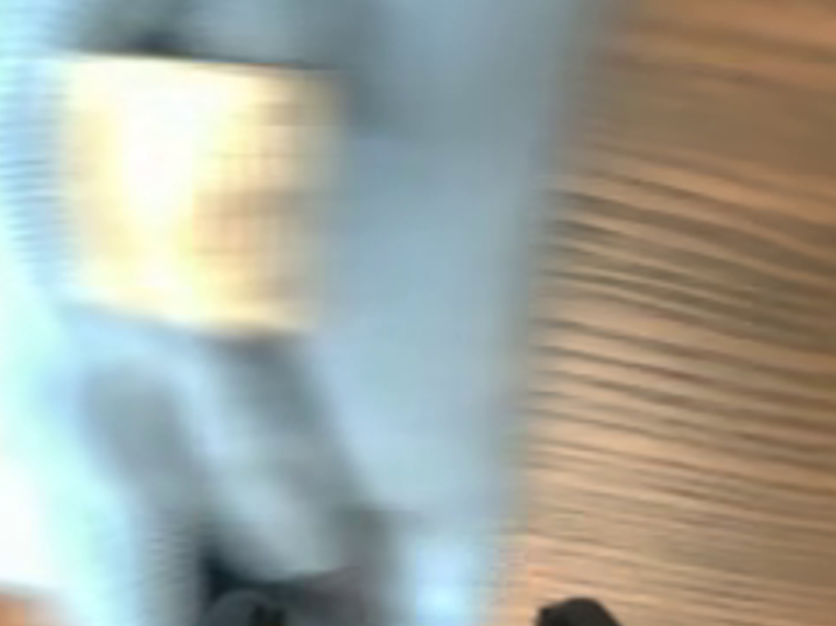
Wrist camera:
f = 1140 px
**Question:** How wide is the small pale tag, for grasping purposes? (Unit: millimetres)
**Answer:** approximately 36 millimetres

**Question:** Need depth of the small pale tag from the camera. (Unit: millimetres)
**Answer:** approximately 154 millimetres

